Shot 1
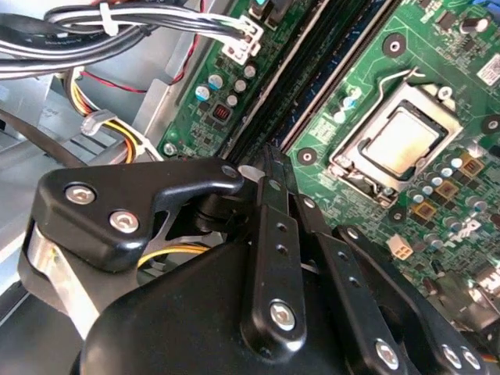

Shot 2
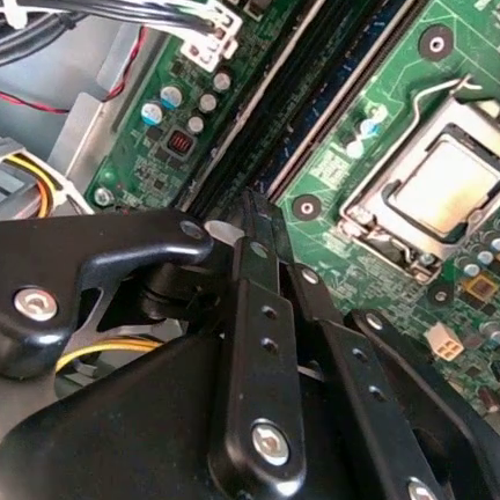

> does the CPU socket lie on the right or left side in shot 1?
right
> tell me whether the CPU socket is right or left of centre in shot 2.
right
